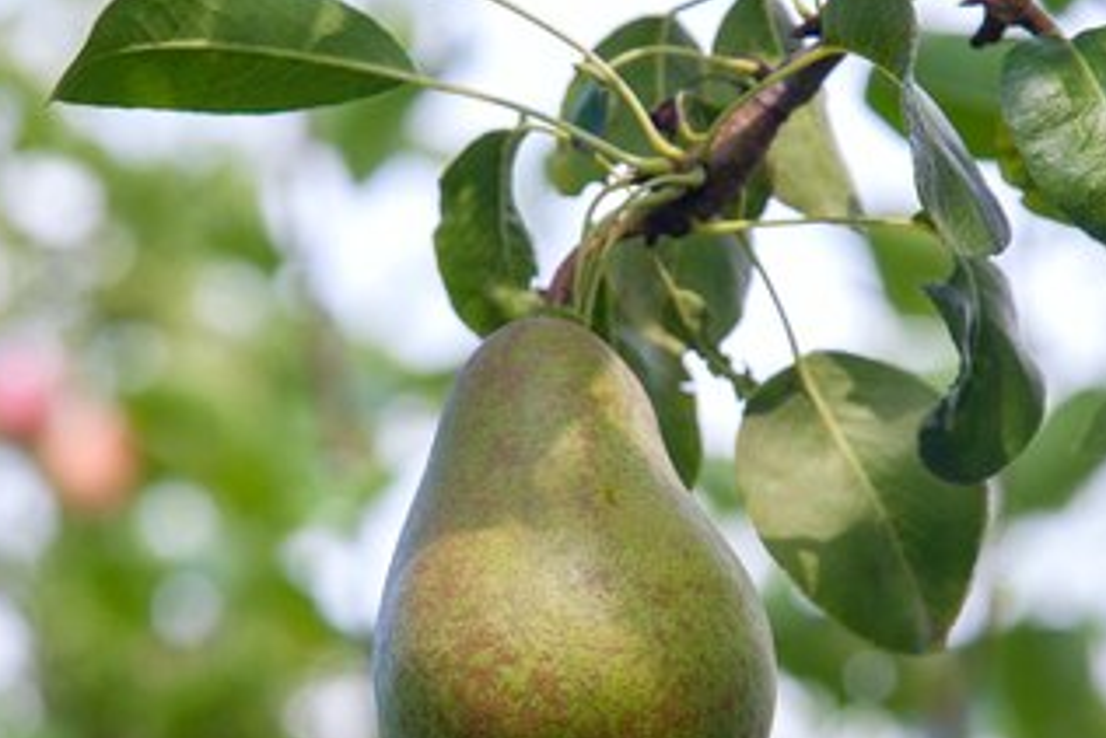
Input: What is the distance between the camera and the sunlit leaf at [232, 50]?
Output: 72.6 cm
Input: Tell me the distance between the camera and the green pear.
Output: 67.8 cm
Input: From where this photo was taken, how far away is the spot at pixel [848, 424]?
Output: 77.6 cm
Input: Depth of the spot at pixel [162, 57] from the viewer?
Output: 71.9 cm
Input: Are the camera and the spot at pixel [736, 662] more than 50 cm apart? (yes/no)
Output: yes
